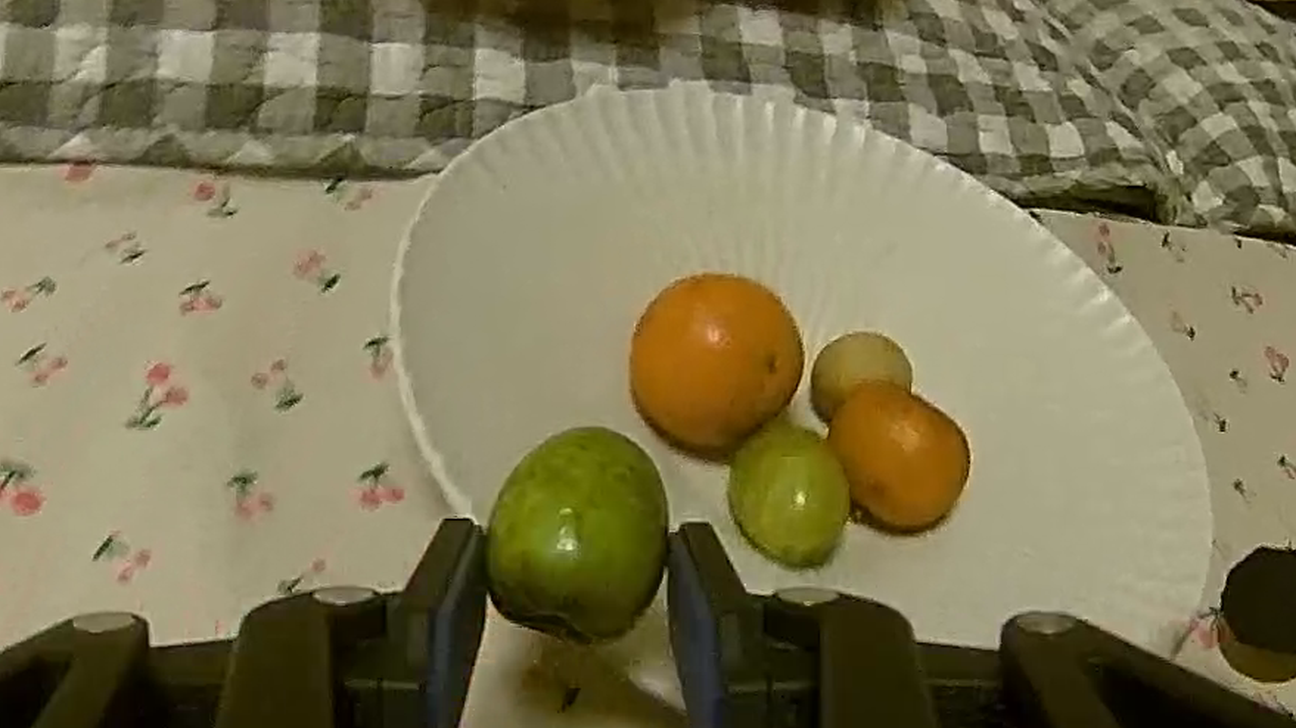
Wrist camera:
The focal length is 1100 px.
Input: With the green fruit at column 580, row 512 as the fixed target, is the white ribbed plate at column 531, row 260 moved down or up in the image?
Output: down
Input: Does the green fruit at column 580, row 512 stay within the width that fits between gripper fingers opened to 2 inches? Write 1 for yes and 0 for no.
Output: 1
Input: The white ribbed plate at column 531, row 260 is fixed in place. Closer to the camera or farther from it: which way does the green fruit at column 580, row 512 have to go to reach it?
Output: farther
